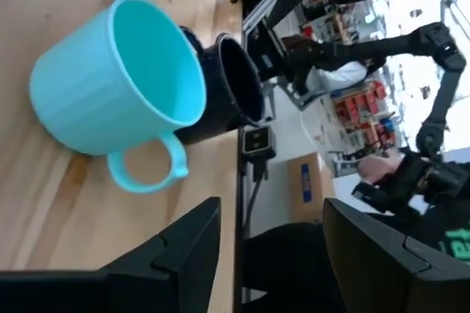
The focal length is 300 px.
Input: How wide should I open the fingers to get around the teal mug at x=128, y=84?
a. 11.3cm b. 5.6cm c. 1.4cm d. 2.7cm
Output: a. 11.3cm
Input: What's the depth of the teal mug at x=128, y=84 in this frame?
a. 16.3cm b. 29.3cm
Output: a. 16.3cm
